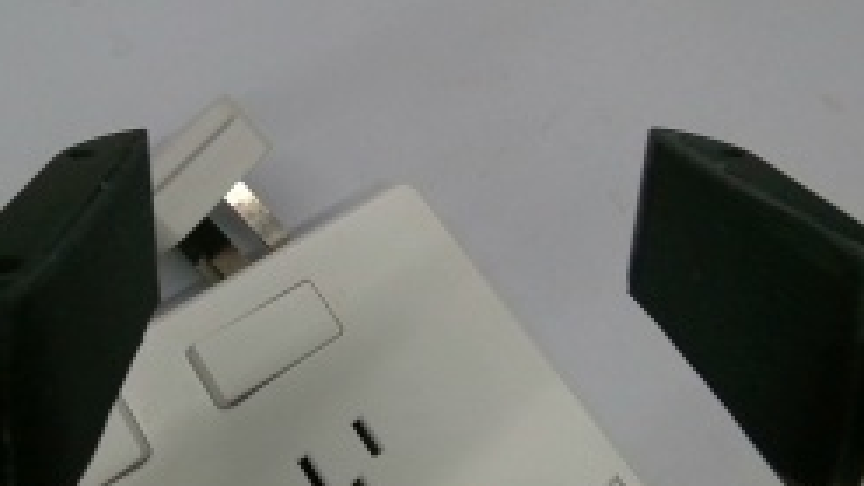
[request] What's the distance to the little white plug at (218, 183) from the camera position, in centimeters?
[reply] approximately 16.1 cm
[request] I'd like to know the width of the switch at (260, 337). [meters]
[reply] approximately 0.013 m
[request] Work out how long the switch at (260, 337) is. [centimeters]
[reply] approximately 2.9 cm
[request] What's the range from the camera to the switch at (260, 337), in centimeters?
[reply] approximately 15.3 cm
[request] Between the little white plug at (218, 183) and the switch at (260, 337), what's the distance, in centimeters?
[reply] approximately 3.3 cm
